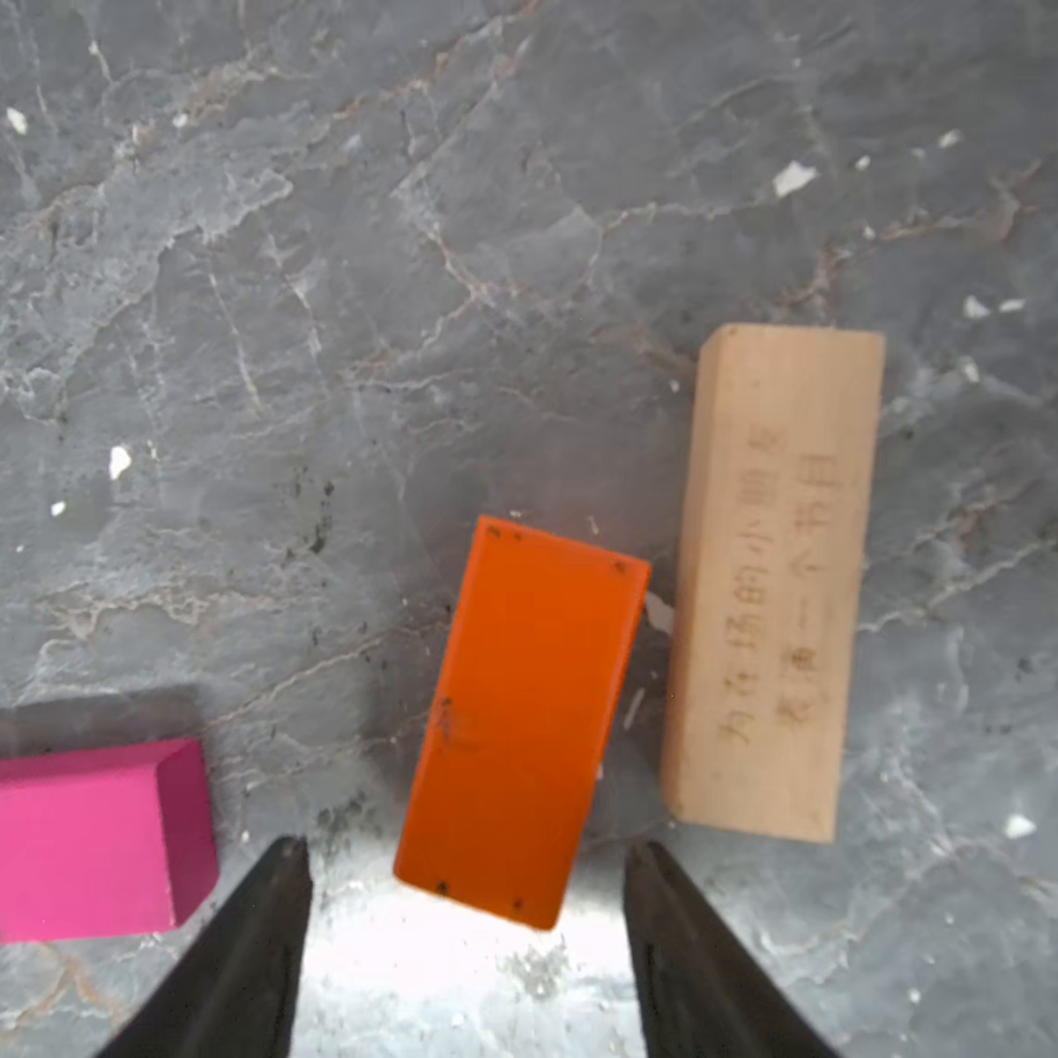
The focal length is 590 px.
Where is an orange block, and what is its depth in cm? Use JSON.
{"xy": [521, 725], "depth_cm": 9.2}
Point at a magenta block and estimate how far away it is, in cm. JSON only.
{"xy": [40, 843], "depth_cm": 10.7}
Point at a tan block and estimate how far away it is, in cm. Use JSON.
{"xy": [771, 585], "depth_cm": 9.3}
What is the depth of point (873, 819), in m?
0.106
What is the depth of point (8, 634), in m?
0.123
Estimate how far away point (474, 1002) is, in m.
0.115
